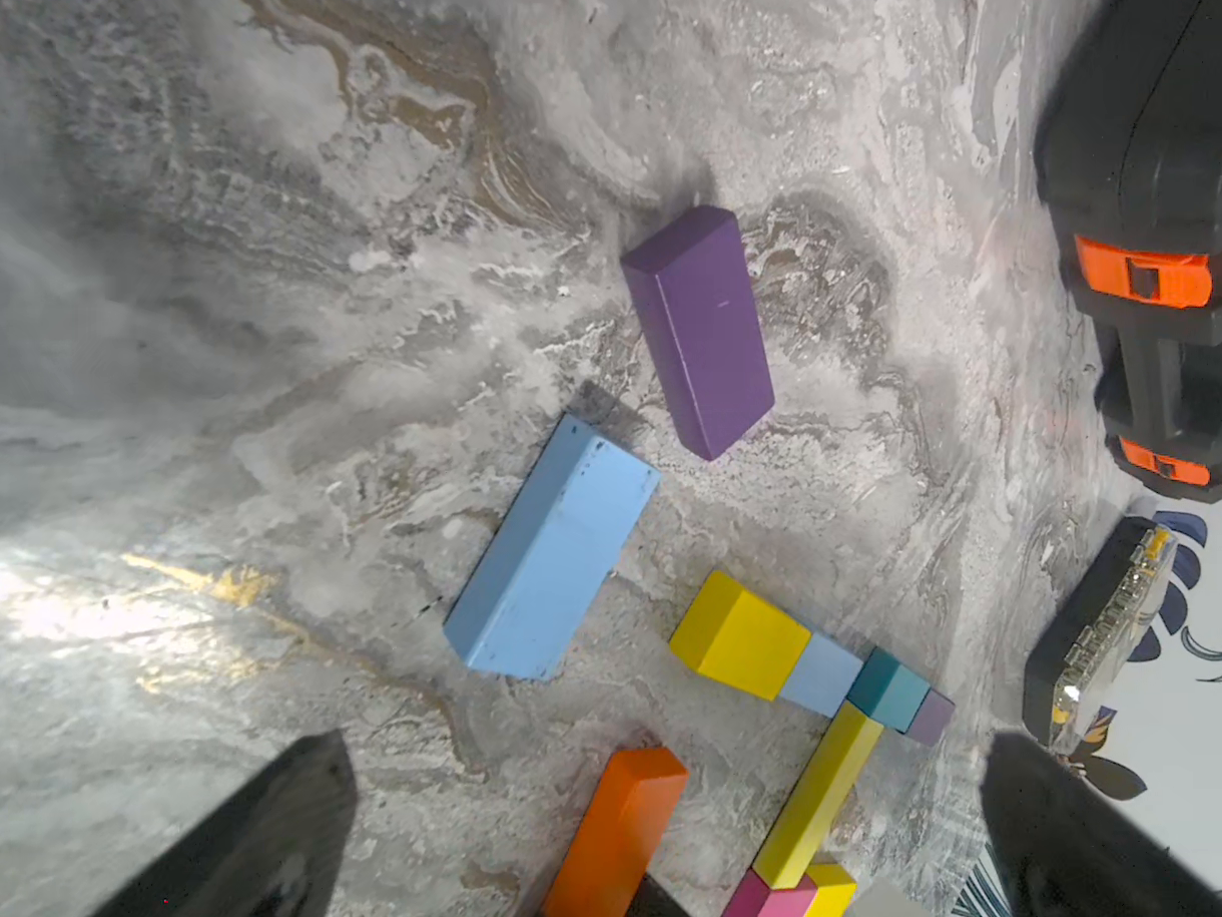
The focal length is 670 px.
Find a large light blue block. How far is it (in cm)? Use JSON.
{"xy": [553, 555], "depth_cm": 16.6}
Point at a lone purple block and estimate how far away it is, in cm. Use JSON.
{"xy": [703, 325], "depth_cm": 17.3}
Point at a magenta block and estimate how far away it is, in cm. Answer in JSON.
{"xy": [758, 911], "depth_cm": 32.2}
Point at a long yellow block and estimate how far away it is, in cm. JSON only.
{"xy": [823, 796], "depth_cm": 32.8}
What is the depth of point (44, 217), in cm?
9.9
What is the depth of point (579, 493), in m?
0.164
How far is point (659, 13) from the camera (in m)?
0.153
